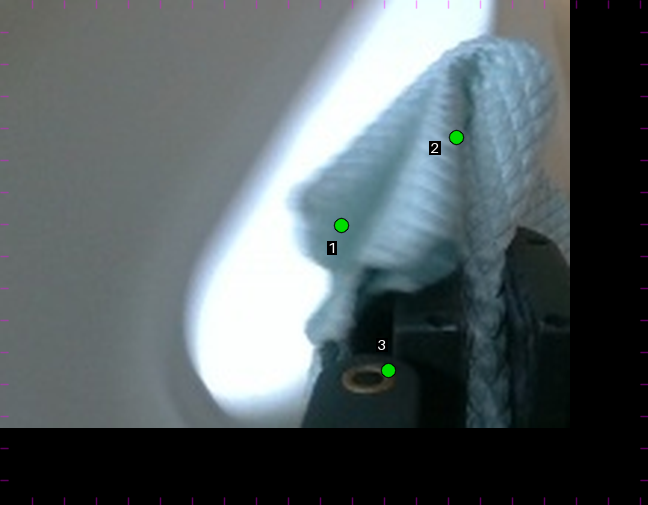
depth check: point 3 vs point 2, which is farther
Point 2.
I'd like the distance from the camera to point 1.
About 10.3 centimetres.
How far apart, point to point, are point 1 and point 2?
About 2.3 centimetres.
